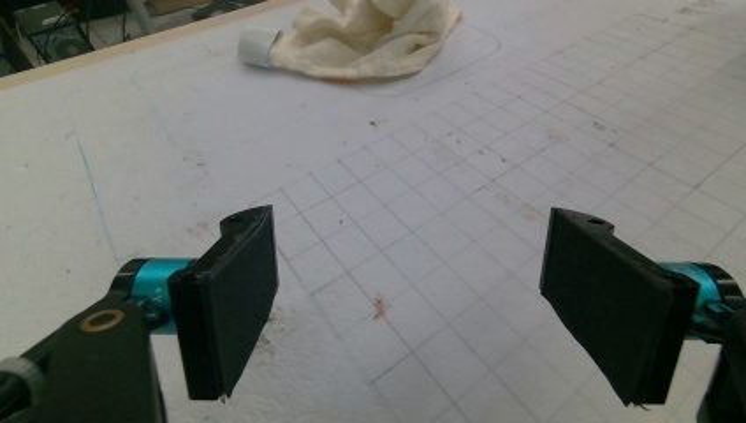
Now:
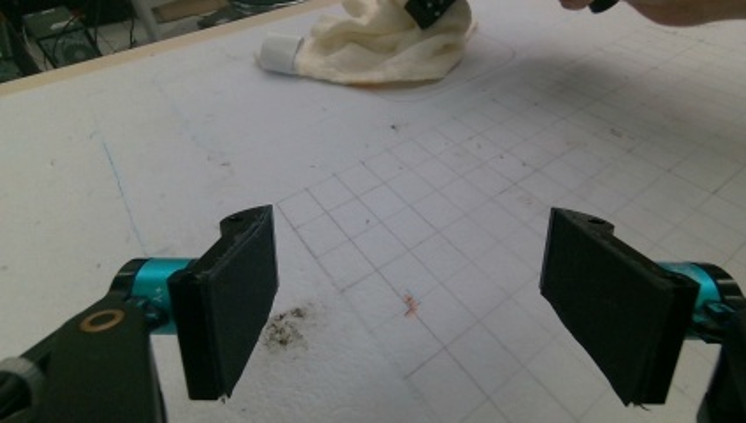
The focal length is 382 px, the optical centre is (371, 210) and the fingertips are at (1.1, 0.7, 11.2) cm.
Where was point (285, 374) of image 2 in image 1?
[251, 381]
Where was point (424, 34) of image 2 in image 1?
[399, 31]
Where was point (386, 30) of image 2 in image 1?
[361, 30]
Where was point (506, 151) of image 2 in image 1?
[486, 146]
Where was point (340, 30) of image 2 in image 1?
[317, 23]
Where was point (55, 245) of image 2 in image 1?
[25, 251]
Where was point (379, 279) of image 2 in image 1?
[349, 281]
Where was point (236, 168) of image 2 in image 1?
[212, 168]
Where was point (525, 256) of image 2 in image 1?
[499, 256]
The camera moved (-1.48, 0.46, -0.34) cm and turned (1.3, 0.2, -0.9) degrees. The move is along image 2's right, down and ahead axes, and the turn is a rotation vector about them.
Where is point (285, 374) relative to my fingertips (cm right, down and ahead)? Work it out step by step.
In image 1: (251, 381)
Lens distortion: small
Corrected for the turn = (251, 381) rotated by (-1.3, -0.2, 0.9) degrees = (245, 390)
Disparity in x = 245 − 285 = -40 px
Pixels from centre = 245 − 371 = -126 px
Depth = (focal length × move right − pixels from centre × move ahead) ÷ disparity = (382 × (-1.48) − (-126) × (-0.34)) ÷ (-40) = (-565.36 − 42.84) ÷ (-40) = -608.2 ÷ (-40) = 15.2 cm
Right of the camera = (x − centre x) × depth ÷ focal length = (285 − 371) × 15.2 ÷ 382 = -3.4 cm
Down from the camera = (y − centre y) × depth ÷ focal length = (374 − 210) × 15.2 ÷ 382 = 6.5 cm
Offset = (right, down, depth) − fingertips = (-3.4, 6.5, 15.2) − (1.1, 0.7, 11.2) = (-4.5, 5.8, 4.0) cm
Between the fingers? no
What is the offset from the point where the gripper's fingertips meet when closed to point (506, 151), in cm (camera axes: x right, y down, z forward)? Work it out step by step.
In image 1: (486, 146)
Lens distortion: small
Corrected for the turn = (486, 146) rotated by (-1.3, -0.2, 0.9) degrees = (485, 157)
Disparity in x = 485 − 506 = -21 px
Pixels from centre = 485 − 371 = 114 px
Depth = (focal length × move right − pixels from centre × move ahead) ÷ disparity = (382 × (-1.48) − 114 × (-0.34)) ÷ (-21) = (-565.36 − (-38.76)) ÷ (-21) = -526.6 ÷ (-21) = 25.1 cm
Right of the camera = (x − centre x) × depth ÷ focal length = (506 − 371) × 25.1 ÷ 382 = 8.9 cm
Down from the camera = (y − centre y) × depth ÷ focal length = (151 − 210) × 25.1 ÷ 382 = -3.9 cm
Offset = (right, down, depth) − fingertips = (8.9, -3.9, 25.1) − (1.1, 0.7, 11.2) = (7.8, -4.6, 13.9) cm
Between the fingers? no
